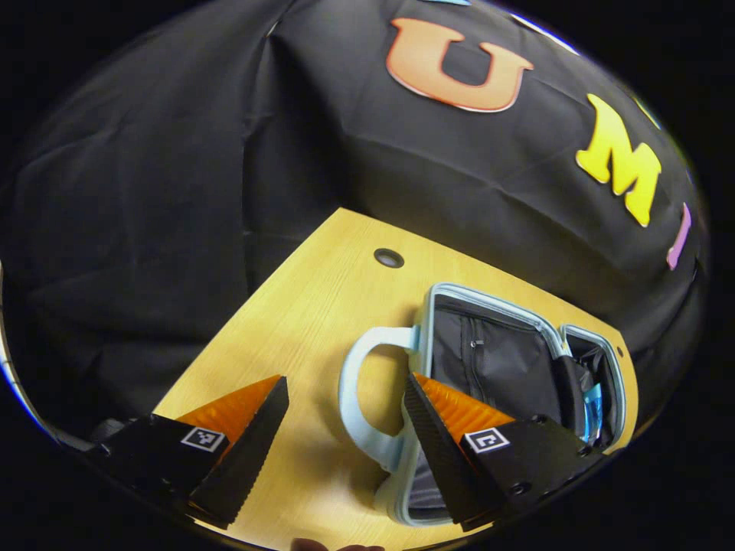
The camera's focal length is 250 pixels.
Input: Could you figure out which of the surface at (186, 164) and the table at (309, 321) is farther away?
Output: surface at (186, 164)
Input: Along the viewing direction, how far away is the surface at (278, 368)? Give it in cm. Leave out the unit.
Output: 18.5
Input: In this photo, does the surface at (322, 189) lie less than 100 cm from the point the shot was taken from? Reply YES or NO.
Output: YES
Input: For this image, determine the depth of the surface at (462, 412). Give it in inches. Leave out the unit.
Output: 3.7
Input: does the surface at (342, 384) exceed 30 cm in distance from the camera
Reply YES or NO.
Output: NO
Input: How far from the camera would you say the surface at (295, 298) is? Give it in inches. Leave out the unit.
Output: 10.1
